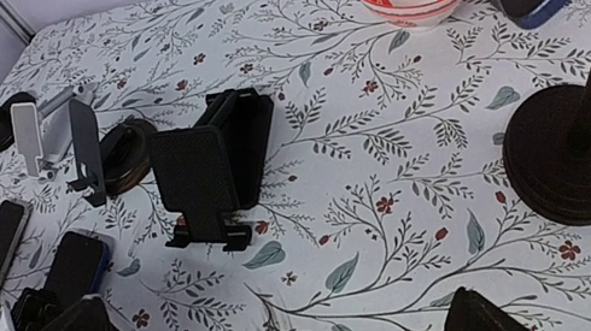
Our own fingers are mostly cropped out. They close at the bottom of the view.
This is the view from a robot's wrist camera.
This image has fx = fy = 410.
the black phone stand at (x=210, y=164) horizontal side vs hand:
left
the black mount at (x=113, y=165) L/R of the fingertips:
left
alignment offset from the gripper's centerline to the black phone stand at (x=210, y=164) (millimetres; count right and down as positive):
[-45, 71]
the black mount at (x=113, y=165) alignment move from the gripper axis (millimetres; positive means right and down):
[-164, 132]
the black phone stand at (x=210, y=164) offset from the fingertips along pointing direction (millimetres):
189
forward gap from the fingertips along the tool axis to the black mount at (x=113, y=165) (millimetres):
281
